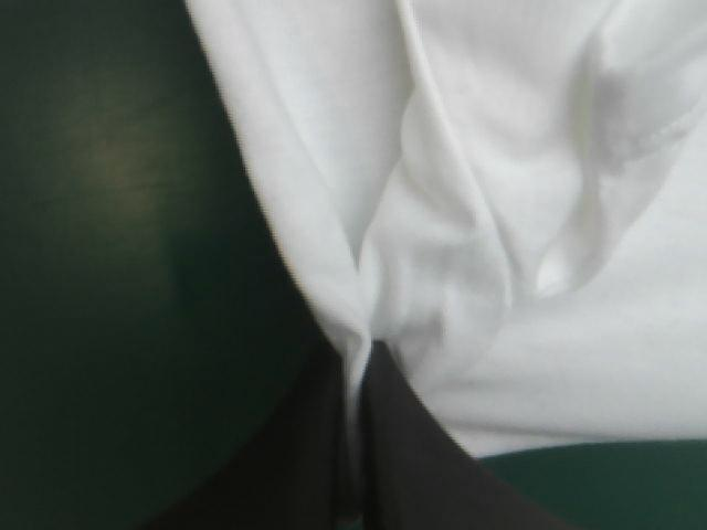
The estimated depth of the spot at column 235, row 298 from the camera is 12.8 cm.
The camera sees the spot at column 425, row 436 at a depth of 8.0 cm.
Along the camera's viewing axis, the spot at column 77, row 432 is 13.9 cm out.
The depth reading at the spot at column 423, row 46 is 10.9 cm.
